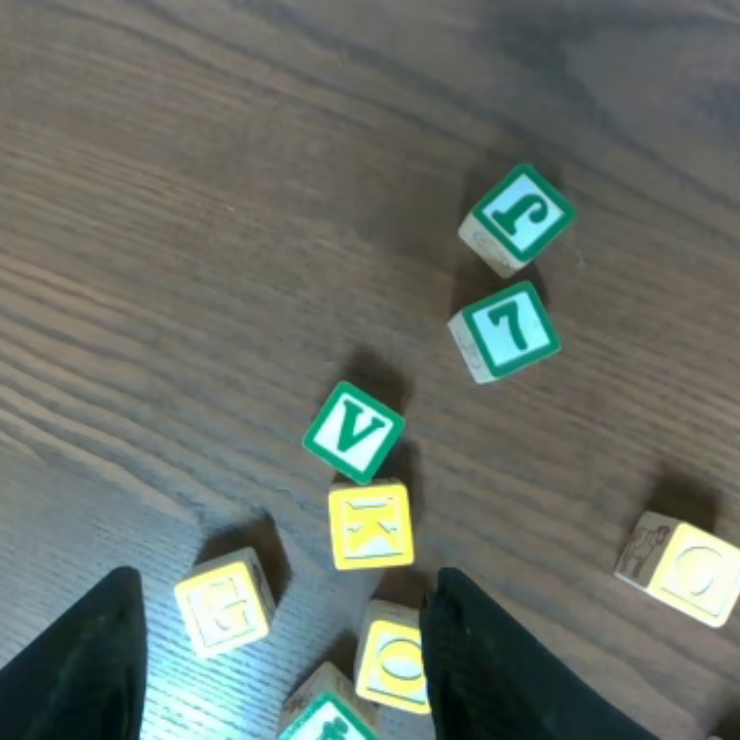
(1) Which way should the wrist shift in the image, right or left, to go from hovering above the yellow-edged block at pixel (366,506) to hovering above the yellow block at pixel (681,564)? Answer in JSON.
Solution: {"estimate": "right"}
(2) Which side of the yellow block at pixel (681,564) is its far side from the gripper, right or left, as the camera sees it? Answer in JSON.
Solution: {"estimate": "right"}
